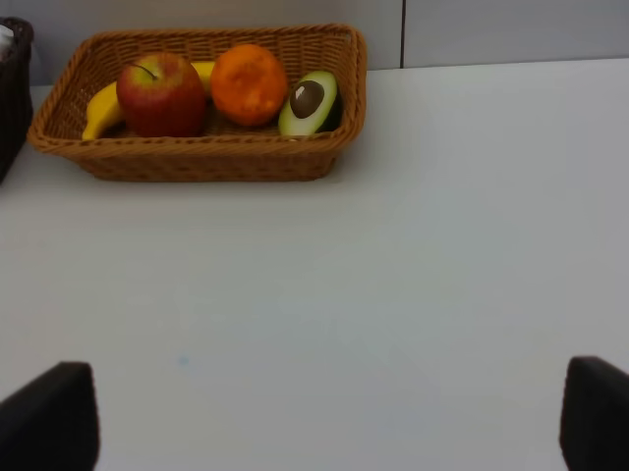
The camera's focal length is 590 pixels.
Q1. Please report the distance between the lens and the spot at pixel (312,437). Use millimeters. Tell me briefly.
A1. The spot at pixel (312,437) sits about 386mm away.

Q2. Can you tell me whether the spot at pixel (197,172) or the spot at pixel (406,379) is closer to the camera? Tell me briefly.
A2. The spot at pixel (406,379), it seems.

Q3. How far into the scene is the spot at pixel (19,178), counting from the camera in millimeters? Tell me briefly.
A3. 585mm.

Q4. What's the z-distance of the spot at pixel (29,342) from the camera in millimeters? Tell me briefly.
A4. I'd estimate 453mm.

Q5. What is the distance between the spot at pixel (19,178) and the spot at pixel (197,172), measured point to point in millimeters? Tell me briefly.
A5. I get 189mm.

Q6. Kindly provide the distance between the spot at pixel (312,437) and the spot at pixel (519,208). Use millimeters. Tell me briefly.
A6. roughly 264mm

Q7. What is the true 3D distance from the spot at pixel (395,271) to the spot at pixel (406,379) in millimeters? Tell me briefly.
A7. About 95mm.

